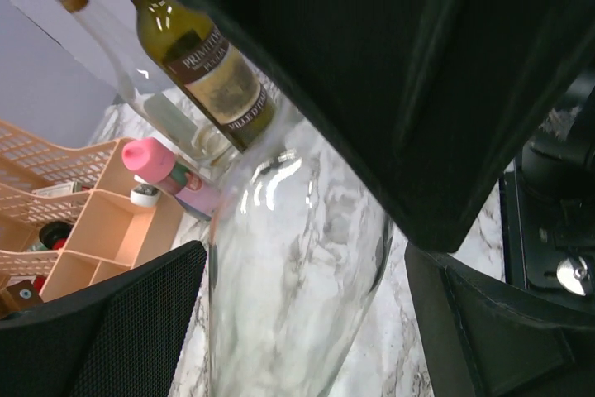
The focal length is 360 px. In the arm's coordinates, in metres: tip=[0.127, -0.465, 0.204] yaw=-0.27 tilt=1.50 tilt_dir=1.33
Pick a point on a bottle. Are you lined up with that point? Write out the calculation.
Bottle: pixel (202, 62)
Going straight down, the gripper lands at: (402, 348)
Offset right in the image ≈ -0.122 m
Offset up in the image ≈ 0.233 m
Image right, in the arm's axes = (cos(yaw), sin(yaw)) = (cos(-0.27), sin(-0.27)) = (0.964, -0.267)
Image up, in the arm's axes = (-sin(yaw), cos(yaw)) = (0.267, 0.964)
Move = offset right × image right + offset up × image up = -0.122 × (0.964, -0.267) + 0.233 × (0.267, 0.964) = (-0.055, 0.257) m
New position = tip + move = (0.127, -0.465) + (-0.055, 0.257) = (0.072, -0.208) m
Distance to move = √((-0.055)² + 0.257²) = 0.263 m
Lined up (within 0.02 m)? 0.263 ≥ 0.02, so no
